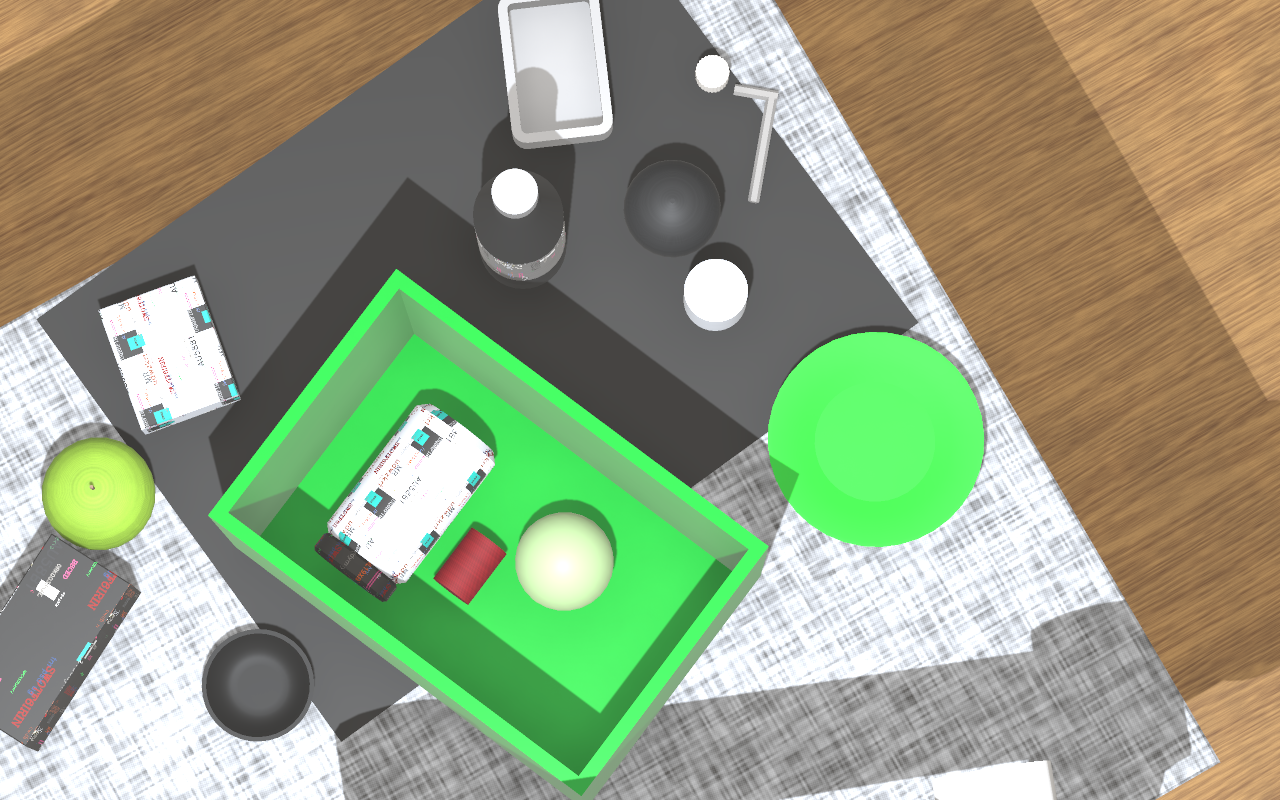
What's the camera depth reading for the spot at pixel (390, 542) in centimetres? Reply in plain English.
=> The distance between the lens and the spot at pixel (390, 542) is 336 centimetres.
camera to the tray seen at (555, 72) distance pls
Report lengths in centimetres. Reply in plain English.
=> The camera depth at the tray seen at (555, 72) is 346 centimetres.
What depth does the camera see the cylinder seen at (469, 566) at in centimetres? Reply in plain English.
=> Relative to the camera, the cylinder seen at (469, 566) sits at a depth of 339 centimetres.
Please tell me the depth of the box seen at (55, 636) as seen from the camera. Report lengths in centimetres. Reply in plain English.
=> The camera depth at the box seen at (55, 636) is 335 centimetres.
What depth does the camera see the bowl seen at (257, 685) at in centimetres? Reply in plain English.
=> Looking through the camera, the bowl seen at (257, 685) is about 341 centimetres away.
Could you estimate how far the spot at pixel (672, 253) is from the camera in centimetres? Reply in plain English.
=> The estimated depth of the spot at pixel (672, 253) from the camera is 341 centimetres.
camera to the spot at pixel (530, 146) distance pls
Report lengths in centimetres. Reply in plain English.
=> As far as I can tell, the spot at pixel (530, 146) is 345 centimetres from the camera.
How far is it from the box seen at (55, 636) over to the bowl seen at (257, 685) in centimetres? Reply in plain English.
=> The box seen at (55, 636) and the bowl seen at (257, 685) are 15 centimetres apart.
